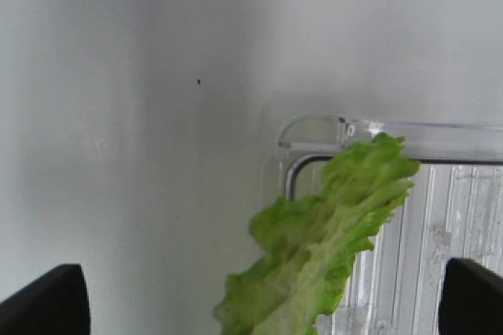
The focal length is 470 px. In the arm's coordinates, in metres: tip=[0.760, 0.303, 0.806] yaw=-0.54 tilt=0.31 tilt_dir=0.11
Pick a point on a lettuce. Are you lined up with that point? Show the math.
Lettuce: pixel (310, 237)
Going straight down, the gripper lands at: (263, 294)
Gap right in the image ≈ 0.010 m
Gap up in the image ≈ 0.016 m
Image right, in the arm's axes = (cos(yaw), sin(yaw)) = (cos(-0.54), sin(-0.54)) = (0.858, -0.514)
Image up, in the arm's axes = (-sin(yaw), cos(yaw)) = (0.514, 0.858)
Move = gap right × image right + gap up × image up = 0.010 × (0.858, -0.514) + 0.016 × (0.514, 0.858) = (0.017, 0.009) m
Goal = tip + move = (0.760, 0.303) + (0.017, 0.009) = (0.777, 0.312) m
Distance to move = √(0.017² + 0.009²) = 0.019 m
Lined up (within 0.02 m)? 0.019 < 0.02, so yes
